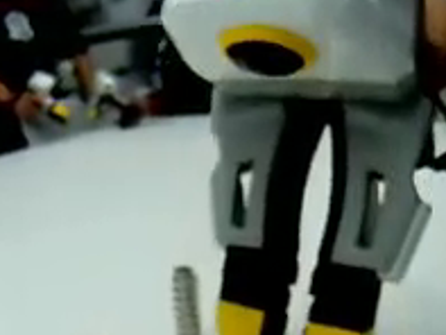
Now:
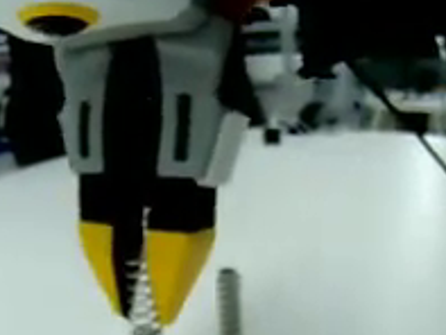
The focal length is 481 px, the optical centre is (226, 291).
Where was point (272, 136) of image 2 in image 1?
hidden
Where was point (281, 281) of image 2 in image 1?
hidden
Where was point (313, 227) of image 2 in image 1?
hidden
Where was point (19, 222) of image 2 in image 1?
out of view
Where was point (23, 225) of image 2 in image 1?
out of view
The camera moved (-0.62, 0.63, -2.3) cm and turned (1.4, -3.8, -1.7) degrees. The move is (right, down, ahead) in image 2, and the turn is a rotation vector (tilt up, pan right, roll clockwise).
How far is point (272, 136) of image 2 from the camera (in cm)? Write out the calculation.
Match in image 1: hidden, so can't triangulate
Depth ≈ 123.6 cm
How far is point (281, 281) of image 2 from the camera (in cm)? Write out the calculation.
Match in image 1: hidden, so can't triangulate
Depth ≈ 41.2 cm
